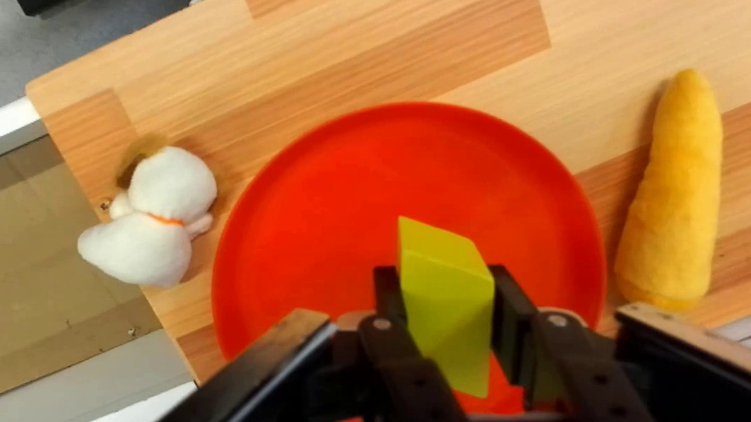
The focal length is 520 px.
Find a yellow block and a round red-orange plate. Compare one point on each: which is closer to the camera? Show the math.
Yellow block: pixel (446, 307), depth ~ 15.2 cm
Round red-orange plate: pixel (330, 200), depth ~ 24.7 cm
Depths: 15.2 < 24.7
Closer to the camera: yellow block
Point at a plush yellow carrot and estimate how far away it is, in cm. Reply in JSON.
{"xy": [672, 194], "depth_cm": 22.7}
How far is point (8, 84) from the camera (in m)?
0.775
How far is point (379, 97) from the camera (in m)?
0.235
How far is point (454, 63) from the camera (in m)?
0.233
